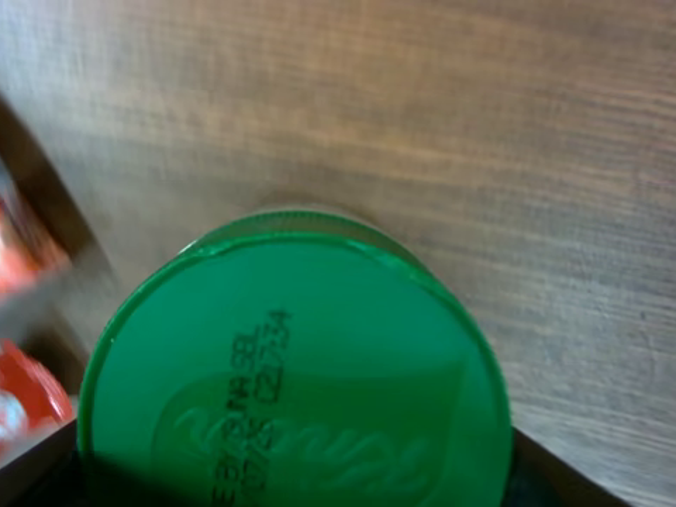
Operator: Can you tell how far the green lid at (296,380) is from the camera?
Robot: The z-distance from the camera to the green lid at (296,380) is 6 cm.
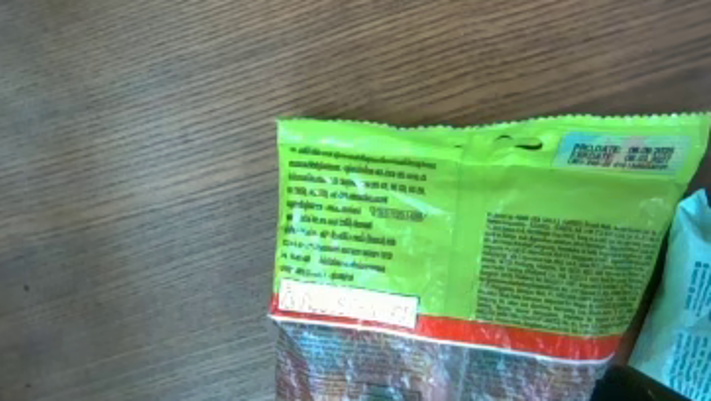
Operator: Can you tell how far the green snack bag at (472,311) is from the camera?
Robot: The z-distance from the camera to the green snack bag at (472,311) is 23 cm.
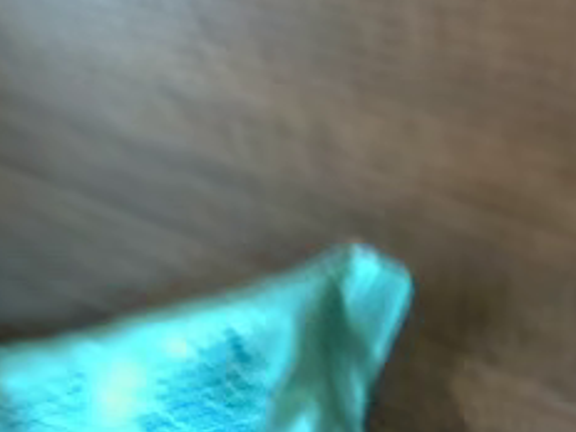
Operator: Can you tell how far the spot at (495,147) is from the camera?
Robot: The z-distance from the camera to the spot at (495,147) is 12 cm.
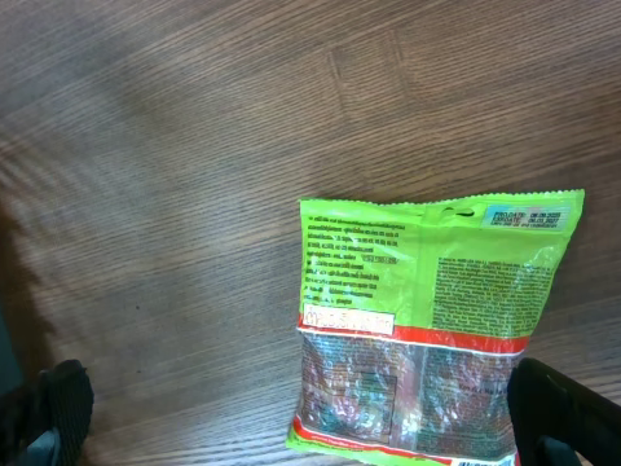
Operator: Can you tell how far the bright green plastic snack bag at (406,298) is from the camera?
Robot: The z-distance from the camera to the bright green plastic snack bag at (406,298) is 22 cm.
